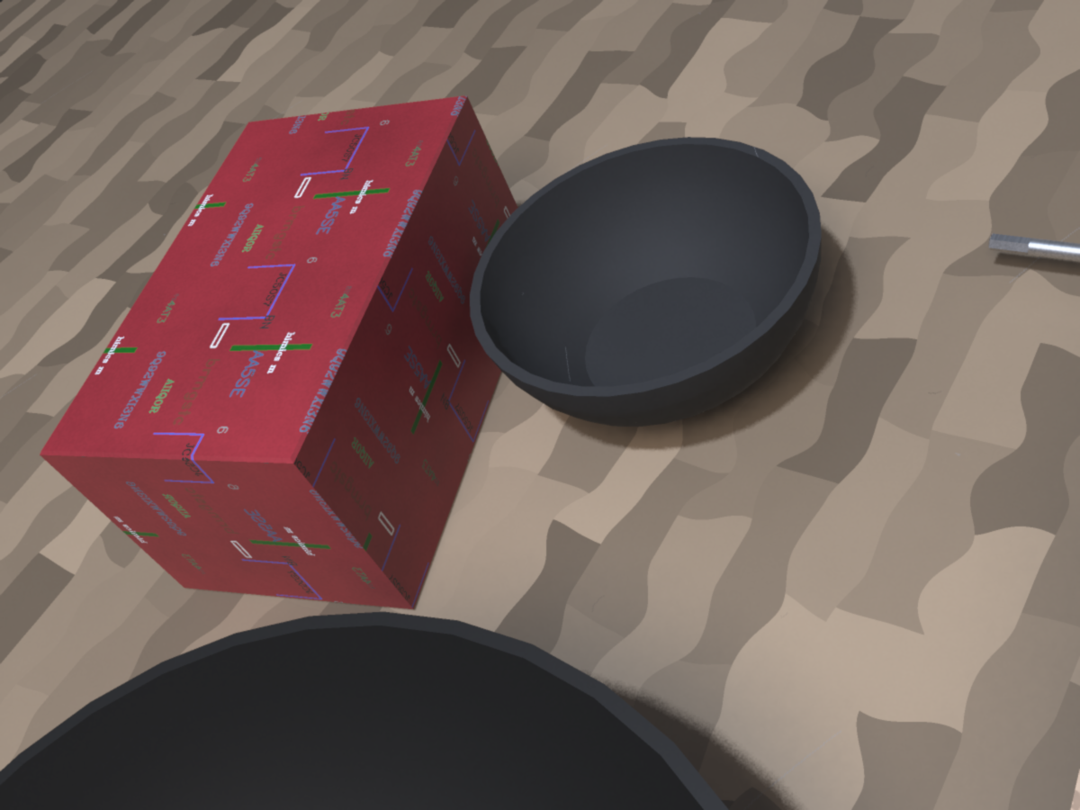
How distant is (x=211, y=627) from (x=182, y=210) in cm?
21.2

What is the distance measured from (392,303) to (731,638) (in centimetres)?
11.6

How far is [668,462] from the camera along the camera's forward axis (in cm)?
30.1

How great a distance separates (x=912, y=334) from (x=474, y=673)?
15.6 centimetres

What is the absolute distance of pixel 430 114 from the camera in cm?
32.0

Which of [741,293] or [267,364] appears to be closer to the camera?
[267,364]

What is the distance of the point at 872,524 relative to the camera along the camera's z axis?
26.9 cm

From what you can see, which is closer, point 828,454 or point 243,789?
point 243,789

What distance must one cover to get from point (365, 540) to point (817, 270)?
129 millimetres

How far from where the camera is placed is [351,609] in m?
0.304

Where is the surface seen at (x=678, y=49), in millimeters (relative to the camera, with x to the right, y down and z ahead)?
(51, -131, 420)

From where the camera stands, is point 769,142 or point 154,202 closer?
point 769,142

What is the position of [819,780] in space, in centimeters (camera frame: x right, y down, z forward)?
(5.8, 7.8, 23.5)

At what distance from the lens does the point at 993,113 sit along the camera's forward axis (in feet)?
1.126

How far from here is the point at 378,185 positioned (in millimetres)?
306

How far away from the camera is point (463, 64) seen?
0.464 m

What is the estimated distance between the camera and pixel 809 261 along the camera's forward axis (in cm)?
27.7
